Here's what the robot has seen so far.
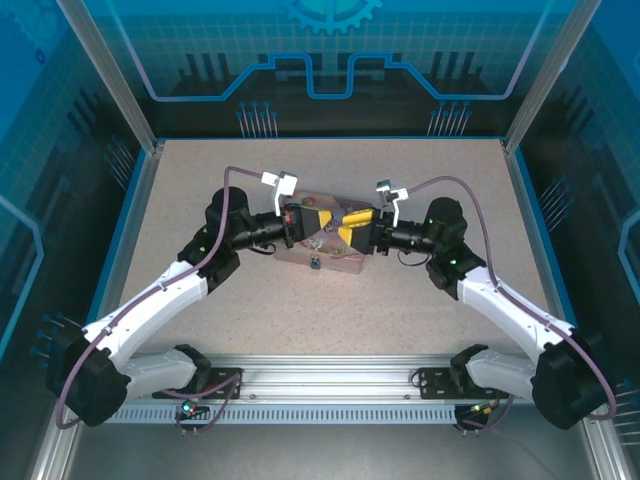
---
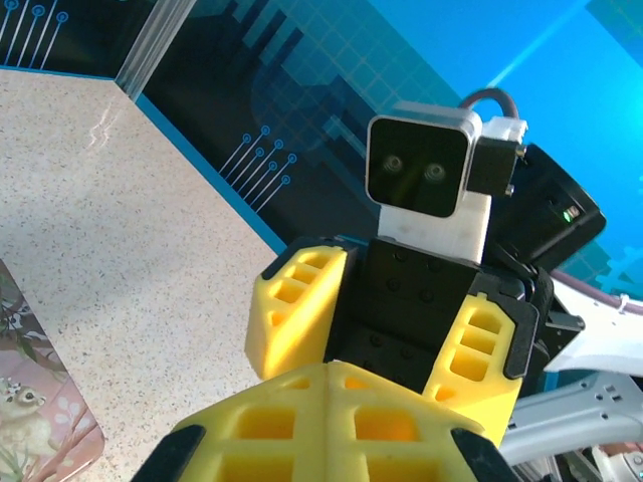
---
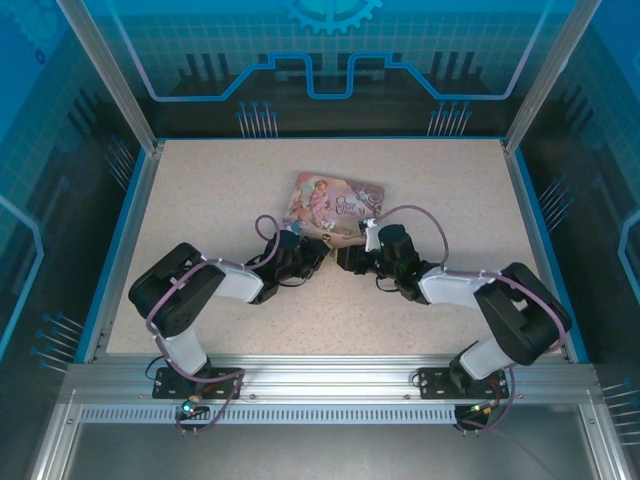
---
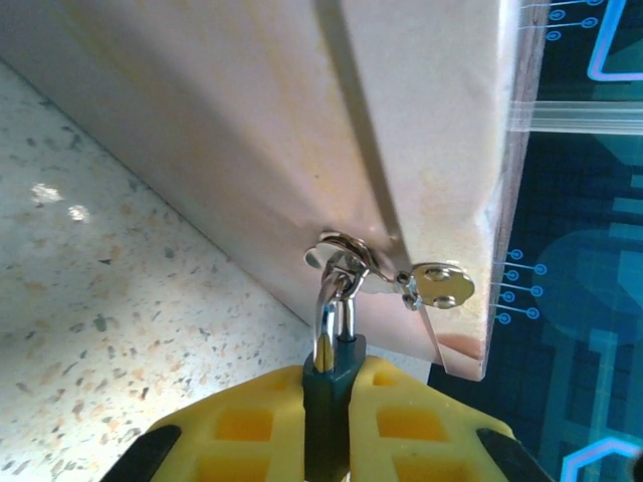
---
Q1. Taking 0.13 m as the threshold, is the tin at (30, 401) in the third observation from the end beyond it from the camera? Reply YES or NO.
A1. YES

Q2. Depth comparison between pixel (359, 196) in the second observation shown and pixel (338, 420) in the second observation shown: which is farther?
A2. pixel (359, 196) in the second observation shown

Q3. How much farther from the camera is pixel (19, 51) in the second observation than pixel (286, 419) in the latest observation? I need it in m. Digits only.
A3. 0.514

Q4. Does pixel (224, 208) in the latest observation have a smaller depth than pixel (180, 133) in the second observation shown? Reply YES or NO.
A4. YES

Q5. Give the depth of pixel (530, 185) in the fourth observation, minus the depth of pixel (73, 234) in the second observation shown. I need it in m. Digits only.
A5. 0.227

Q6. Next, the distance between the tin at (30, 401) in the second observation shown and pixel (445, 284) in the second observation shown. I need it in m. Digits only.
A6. 0.267

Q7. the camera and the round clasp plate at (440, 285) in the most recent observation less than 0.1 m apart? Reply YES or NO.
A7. YES

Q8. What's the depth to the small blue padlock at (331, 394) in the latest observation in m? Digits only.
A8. 0.075

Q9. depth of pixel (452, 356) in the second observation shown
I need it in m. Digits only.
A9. 0.125

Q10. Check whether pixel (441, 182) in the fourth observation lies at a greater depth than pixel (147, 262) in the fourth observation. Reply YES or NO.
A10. NO

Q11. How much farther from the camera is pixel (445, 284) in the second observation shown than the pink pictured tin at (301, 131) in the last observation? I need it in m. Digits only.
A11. 0.120

